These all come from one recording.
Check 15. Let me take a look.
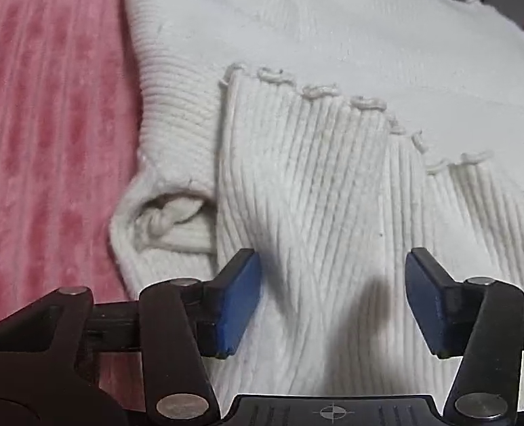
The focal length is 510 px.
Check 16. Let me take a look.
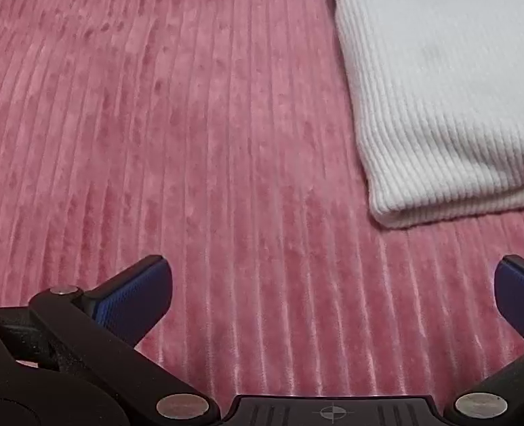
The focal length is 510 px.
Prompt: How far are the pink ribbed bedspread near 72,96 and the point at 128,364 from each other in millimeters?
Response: ~286 mm

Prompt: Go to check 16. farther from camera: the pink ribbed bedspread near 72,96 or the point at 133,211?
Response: It's the pink ribbed bedspread near 72,96.

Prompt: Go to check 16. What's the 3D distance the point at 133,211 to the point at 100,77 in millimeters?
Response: Around 112 mm.

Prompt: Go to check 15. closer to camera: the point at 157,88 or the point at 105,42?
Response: The point at 157,88.

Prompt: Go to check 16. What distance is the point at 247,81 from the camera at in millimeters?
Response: 306 mm from the camera.

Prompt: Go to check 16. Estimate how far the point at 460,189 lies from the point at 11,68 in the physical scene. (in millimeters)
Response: The distance is about 330 mm.

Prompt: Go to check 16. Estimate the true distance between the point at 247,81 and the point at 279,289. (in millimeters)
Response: Straight line: 133 mm.

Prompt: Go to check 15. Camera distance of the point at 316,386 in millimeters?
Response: The point at 316,386 sits about 146 mm away.

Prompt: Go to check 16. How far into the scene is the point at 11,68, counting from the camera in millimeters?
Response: Looks like 351 mm.

